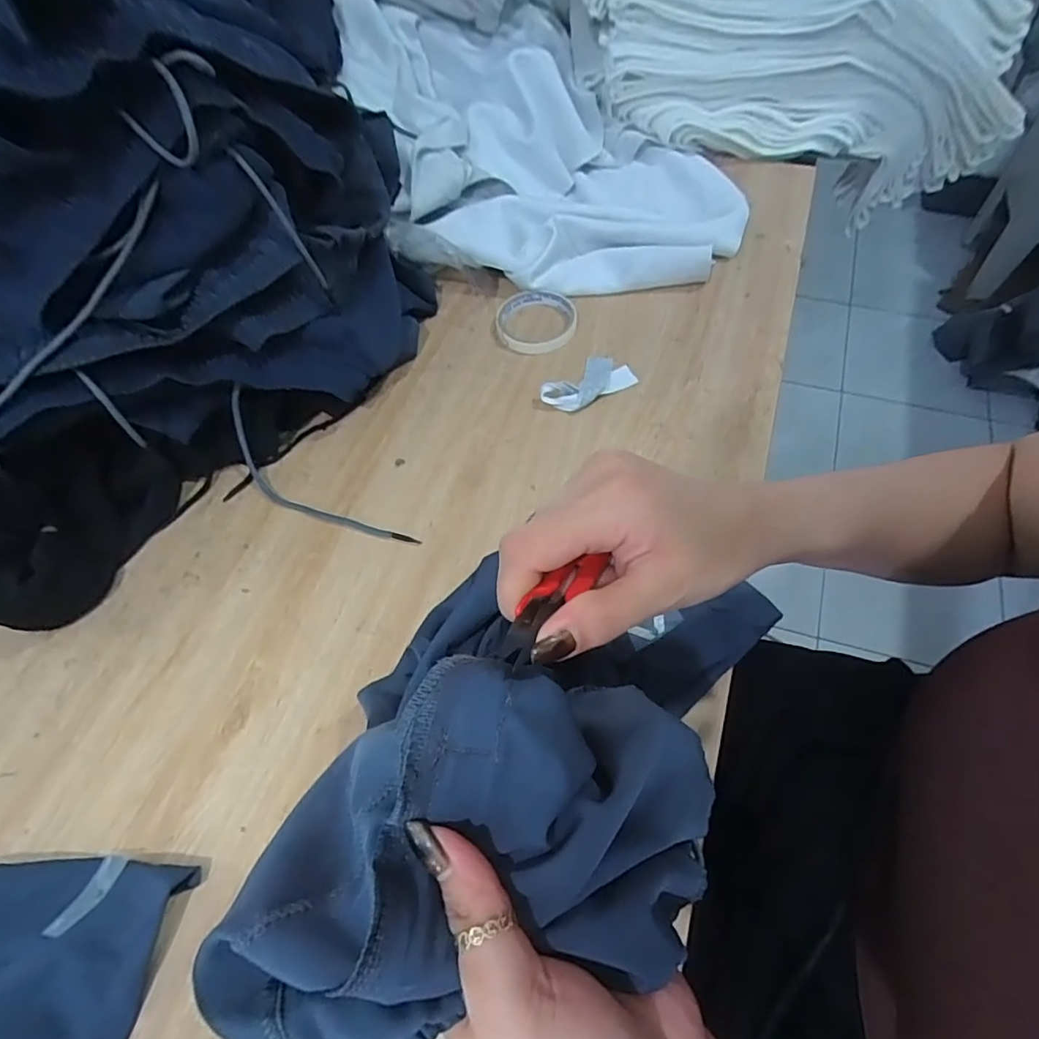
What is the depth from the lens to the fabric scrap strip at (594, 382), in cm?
56.7
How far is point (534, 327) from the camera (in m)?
0.61
